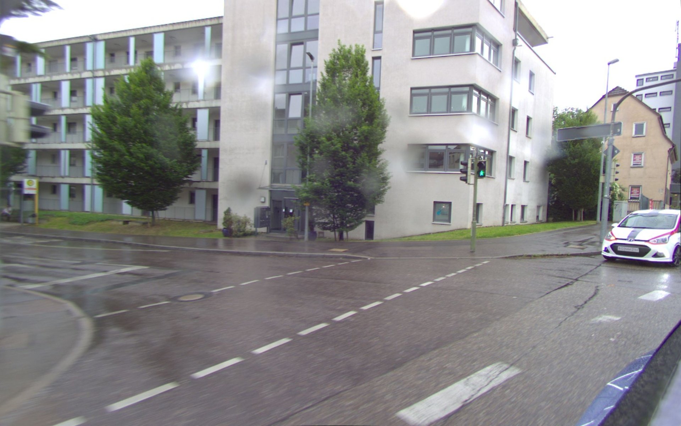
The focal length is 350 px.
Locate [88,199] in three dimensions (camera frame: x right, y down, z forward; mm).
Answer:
(-21298, -789, 30282)

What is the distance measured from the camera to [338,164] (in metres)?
14.9

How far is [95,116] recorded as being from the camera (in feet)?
69.9

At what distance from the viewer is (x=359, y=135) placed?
1514 centimetres

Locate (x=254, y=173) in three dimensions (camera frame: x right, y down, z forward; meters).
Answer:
(-5.10, -2.12, 21.88)

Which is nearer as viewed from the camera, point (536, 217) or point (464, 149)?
point (464, 149)

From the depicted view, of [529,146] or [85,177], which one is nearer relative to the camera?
[529,146]

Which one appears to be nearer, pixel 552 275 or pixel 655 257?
pixel 552 275

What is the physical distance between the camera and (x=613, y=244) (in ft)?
33.7

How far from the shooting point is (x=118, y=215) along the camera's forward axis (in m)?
27.7

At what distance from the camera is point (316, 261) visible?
431 inches

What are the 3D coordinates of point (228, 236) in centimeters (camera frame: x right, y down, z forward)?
(-579, 143, 1893)

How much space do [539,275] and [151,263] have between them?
10.8m

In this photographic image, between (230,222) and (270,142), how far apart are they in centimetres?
543

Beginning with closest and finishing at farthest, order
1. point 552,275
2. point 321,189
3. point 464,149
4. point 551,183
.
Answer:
point 552,275 < point 321,189 < point 464,149 < point 551,183

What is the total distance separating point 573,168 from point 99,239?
3048 cm

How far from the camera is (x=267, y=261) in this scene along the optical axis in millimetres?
11080

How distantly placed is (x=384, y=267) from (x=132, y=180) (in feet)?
58.9

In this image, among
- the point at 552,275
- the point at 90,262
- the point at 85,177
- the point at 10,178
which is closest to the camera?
the point at 552,275

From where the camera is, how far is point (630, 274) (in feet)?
26.9

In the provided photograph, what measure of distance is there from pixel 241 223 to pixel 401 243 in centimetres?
964

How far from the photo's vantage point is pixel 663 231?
31.5 ft

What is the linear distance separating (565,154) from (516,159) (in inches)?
189
